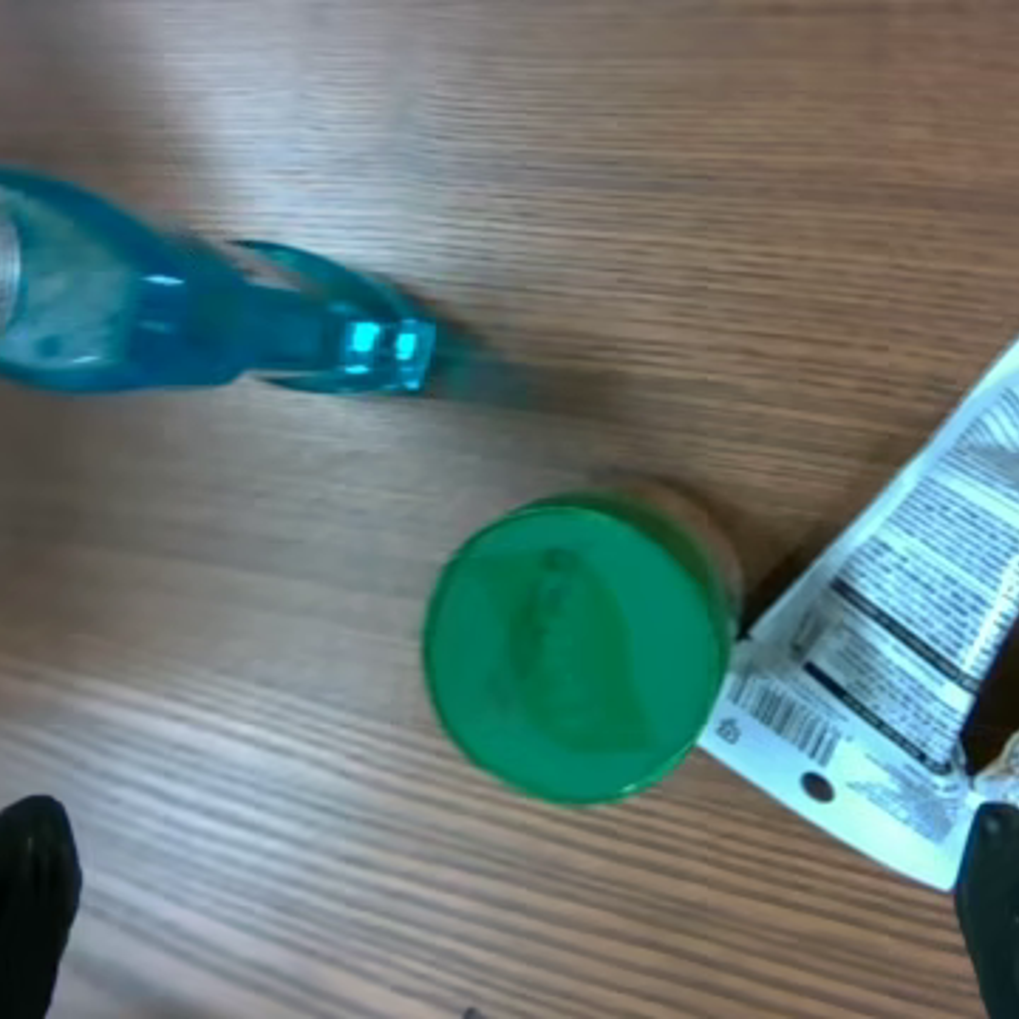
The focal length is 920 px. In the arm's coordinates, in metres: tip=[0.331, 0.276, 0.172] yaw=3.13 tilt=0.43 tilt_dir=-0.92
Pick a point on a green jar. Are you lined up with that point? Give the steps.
Green jar: pixel (587, 598)
Where the gripper would land: (650, 632)
Offset right in the picture ≈ -0.013 m
Offset up in the picture ≈ 0.006 m
Picture right, in the arm's axes = (cos(yaw), sin(yaw)) = (cos(3.13), sin(3.13)) = (-1.000, 0.012)
Picture up, in the arm's axes = (-sin(yaw), cos(yaw)) = (-0.012, -1.000)
Move = offset right * picture right + offset up * picture up = -0.013 * (-1.000, 0.012) + 0.006 * (-0.012, -1.000) = (0.013, -0.006) m
Goal = tip + move = (0.331, 0.276) + (0.013, -0.006) = (0.344, 0.270) m
Length of the move = sqrt(0.013^2 + (-0.006)^2) = 0.014 m
Lined up (within 0.02 m)? 0.014 < 0.02, so yes
